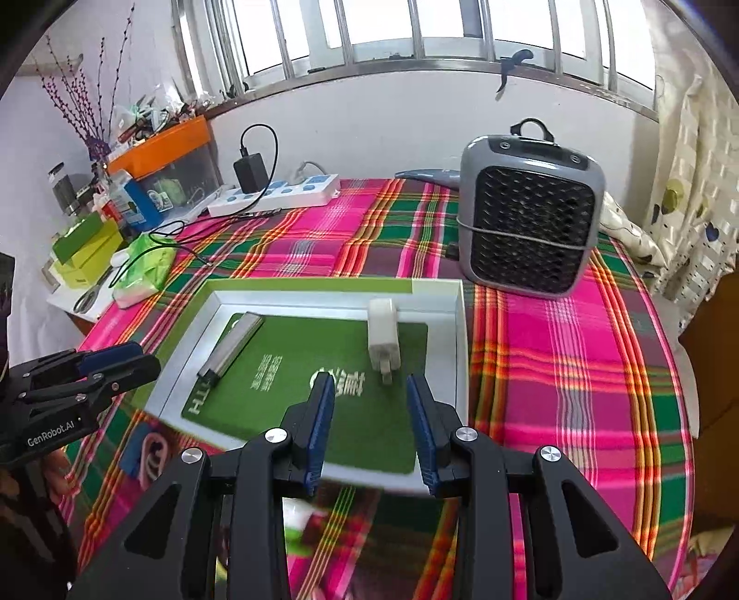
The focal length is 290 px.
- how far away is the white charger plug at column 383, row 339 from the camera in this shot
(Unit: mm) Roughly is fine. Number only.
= 177
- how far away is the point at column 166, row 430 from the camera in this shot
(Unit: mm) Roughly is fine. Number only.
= 179
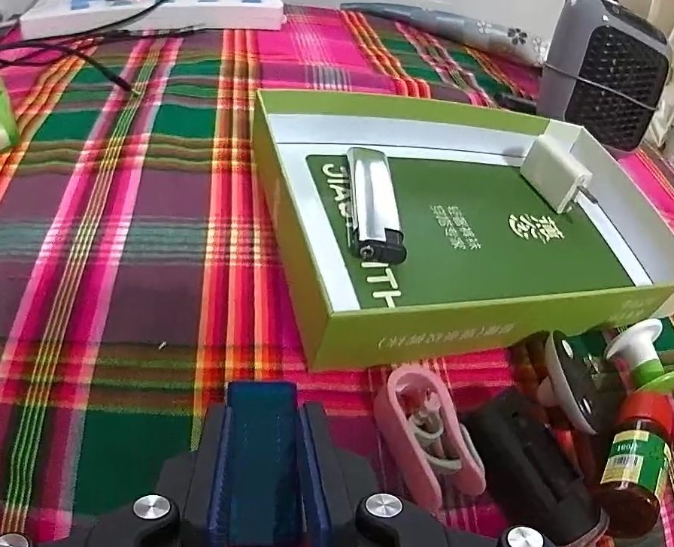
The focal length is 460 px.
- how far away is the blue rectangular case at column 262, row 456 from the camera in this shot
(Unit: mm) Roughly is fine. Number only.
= 112
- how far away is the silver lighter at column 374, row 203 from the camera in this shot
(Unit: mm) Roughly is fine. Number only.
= 216
